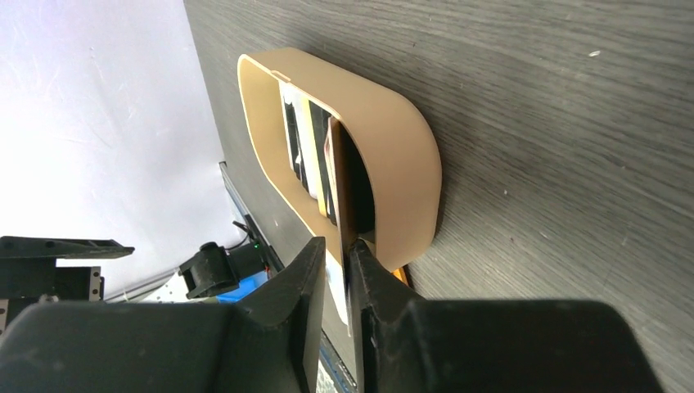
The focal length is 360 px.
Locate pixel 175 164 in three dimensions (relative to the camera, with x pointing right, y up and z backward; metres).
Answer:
(-0.397, 0.087, -0.837)

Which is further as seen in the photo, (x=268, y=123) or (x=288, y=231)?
(x=288, y=231)

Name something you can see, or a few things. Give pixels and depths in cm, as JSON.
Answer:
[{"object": "end card", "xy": [342, 188], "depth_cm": 13.8}]

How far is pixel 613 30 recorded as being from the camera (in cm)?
9.1

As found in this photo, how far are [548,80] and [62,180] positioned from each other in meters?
0.895

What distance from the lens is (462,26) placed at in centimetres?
13.1

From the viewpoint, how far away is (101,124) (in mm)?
712

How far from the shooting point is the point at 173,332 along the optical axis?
0.032m

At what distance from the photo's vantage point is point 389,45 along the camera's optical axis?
0.172 meters

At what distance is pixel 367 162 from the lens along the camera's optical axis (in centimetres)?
14.0

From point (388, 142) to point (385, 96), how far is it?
0.029m

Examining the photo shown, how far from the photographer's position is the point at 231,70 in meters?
0.468

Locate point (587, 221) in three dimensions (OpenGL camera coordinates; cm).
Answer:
(8.0, -0.7, -11.5)

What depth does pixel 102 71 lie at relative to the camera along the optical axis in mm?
668

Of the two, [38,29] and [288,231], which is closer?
[288,231]

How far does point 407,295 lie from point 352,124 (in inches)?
3.24

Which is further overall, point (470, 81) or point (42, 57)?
point (42, 57)

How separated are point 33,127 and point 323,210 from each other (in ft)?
2.351
